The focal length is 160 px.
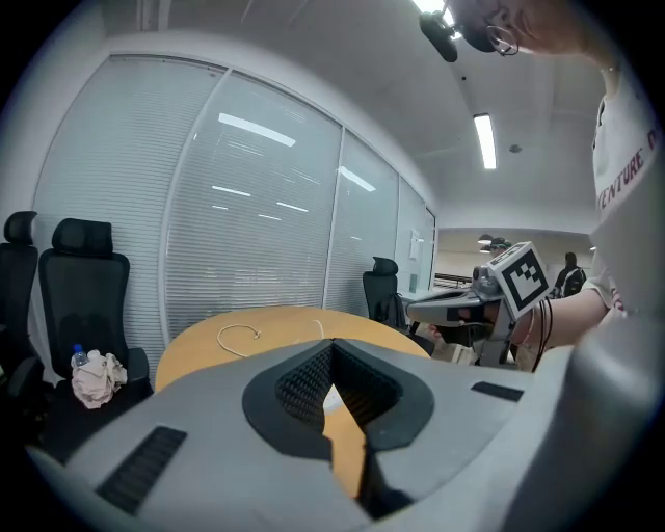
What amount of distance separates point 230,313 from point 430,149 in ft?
11.217

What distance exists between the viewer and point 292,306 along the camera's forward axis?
1.084m

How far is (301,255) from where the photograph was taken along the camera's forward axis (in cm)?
109.3

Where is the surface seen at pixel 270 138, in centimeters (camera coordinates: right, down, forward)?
(-40.6, -83.5, 84.1)

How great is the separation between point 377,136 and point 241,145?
1.594 m

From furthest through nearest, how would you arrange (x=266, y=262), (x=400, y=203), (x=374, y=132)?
(x=400, y=203) > (x=374, y=132) > (x=266, y=262)

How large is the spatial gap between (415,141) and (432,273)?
8.729 feet

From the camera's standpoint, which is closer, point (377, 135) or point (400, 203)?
point (377, 135)

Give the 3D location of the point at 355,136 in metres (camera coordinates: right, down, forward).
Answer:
(0.243, -1.278, 1.310)

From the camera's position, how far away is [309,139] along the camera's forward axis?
101.5 centimetres

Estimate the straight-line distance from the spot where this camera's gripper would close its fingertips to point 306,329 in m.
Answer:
0.650

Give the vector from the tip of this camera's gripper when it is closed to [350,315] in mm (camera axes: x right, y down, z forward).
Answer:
(114, 279, 862)

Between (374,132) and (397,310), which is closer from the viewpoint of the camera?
(397,310)

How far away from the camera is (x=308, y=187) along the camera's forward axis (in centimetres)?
106.7

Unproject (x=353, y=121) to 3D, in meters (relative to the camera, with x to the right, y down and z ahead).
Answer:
(0.228, -1.477, 1.279)

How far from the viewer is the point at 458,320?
0.156 m

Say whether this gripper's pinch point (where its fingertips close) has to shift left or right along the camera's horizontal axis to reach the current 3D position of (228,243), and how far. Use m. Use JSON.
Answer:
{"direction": "left", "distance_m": 0.591}

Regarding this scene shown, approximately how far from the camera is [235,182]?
0.763 m

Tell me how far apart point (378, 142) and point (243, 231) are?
71.06 inches

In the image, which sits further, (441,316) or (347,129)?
(347,129)

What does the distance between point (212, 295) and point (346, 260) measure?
40.36 inches

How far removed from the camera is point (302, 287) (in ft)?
3.689

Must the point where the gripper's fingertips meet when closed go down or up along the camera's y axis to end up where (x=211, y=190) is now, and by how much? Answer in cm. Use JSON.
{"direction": "up", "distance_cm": 45.5}

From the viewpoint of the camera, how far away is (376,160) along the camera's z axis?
60.88 inches

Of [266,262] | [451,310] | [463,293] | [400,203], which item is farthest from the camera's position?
[400,203]

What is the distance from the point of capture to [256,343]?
508 mm

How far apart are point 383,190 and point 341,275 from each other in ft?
3.697
